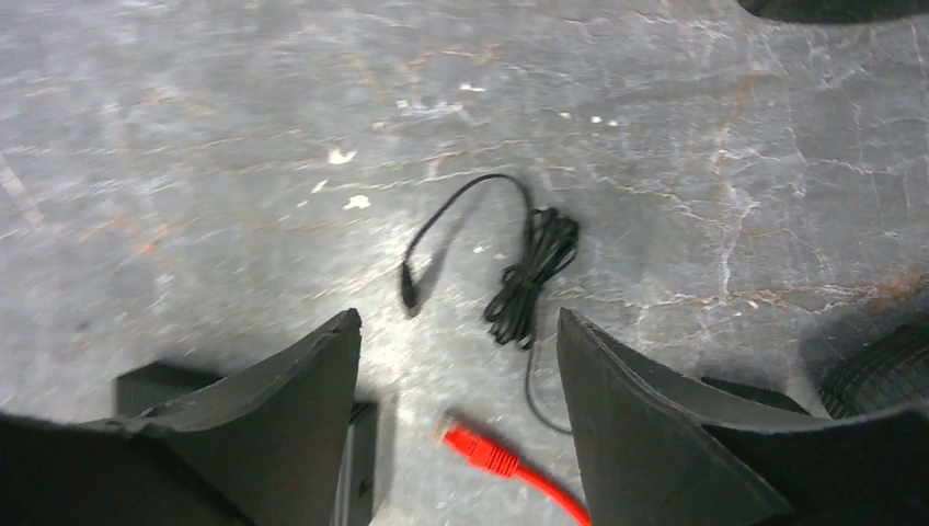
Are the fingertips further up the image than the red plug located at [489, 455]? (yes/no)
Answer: yes
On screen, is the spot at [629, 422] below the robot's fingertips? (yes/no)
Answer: yes
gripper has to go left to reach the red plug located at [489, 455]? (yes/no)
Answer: no
